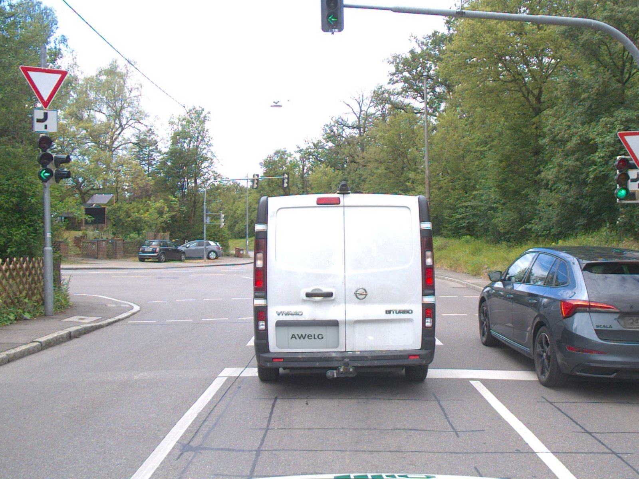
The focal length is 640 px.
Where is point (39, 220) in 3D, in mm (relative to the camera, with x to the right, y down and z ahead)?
(-5604, -355, 13227)

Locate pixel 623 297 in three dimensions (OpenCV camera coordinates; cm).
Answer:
(288, 53, 599)

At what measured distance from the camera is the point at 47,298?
12.8 metres

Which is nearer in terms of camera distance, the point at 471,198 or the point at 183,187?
the point at 471,198

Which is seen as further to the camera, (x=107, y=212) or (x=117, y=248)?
(x=107, y=212)

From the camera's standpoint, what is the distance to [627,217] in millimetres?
19917

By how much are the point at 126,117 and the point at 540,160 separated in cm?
4540

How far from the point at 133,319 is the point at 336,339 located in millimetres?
8045

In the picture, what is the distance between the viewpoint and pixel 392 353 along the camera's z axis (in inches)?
239

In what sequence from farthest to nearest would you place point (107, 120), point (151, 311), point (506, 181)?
point (107, 120) > point (506, 181) > point (151, 311)

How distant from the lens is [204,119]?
63.7 meters

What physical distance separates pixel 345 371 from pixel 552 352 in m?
2.43

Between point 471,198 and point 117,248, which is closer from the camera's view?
point 471,198

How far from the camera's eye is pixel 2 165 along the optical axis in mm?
13213

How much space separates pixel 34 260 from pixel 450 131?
99.2ft

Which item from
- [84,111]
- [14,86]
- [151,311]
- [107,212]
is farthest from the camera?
[84,111]

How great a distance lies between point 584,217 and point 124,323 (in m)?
18.4

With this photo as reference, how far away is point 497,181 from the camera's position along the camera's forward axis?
1199 inches

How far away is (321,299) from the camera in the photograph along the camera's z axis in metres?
6.06

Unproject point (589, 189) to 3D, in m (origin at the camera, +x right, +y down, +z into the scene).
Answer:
(8.86, -1.55, 20.72)

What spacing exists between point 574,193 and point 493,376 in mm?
15682

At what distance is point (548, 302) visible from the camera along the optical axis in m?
6.80

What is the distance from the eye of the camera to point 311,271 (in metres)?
6.09
